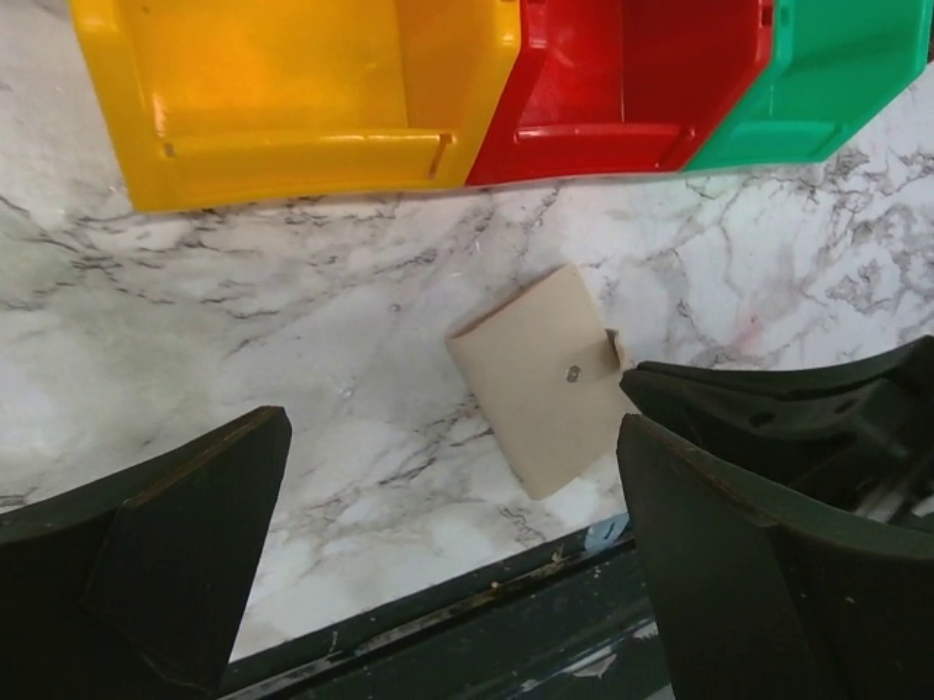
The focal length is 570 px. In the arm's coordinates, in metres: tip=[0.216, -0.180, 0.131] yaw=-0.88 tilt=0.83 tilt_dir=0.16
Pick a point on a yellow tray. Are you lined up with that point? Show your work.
Yellow tray: at (238, 101)
Spot straight below the gripper: (325, 357)
Offset right in the picture ≈ -0.030 m
Offset up in the picture ≈ 0.102 m
Picture right, in the arm's axes = (cos(yaw), sin(yaw)) = (cos(-0.88), sin(-0.88)) = (0.637, -0.771)
Picture up, in the arm's axes = (-sin(yaw), cos(yaw)) = (0.771, 0.637)
Move = offset right × picture right + offset up × picture up = -0.030 × (0.637, -0.771) + 0.102 × (0.771, 0.637) = (0.060, 0.088) m
New position = tip + move = (0.216, -0.180) + (0.060, 0.088) = (0.276, -0.092) m
Distance to move = √(0.060² + 0.088²) = 0.107 m
Lined up (within 0.02 m)? 0.107 ≥ 0.02, so no
